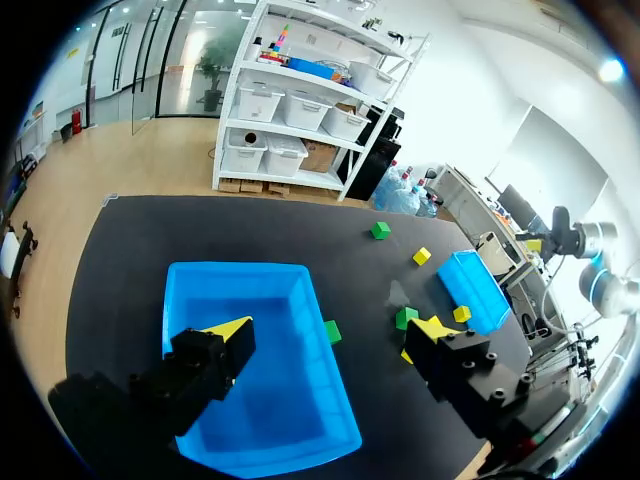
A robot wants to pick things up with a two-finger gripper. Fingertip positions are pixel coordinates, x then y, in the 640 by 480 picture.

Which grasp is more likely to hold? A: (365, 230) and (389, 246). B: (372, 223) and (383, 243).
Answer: B

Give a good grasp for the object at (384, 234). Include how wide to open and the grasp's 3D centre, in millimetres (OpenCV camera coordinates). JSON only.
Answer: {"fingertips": [[367, 225], [390, 241]], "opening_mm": 68, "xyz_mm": [118, -26, 495]}

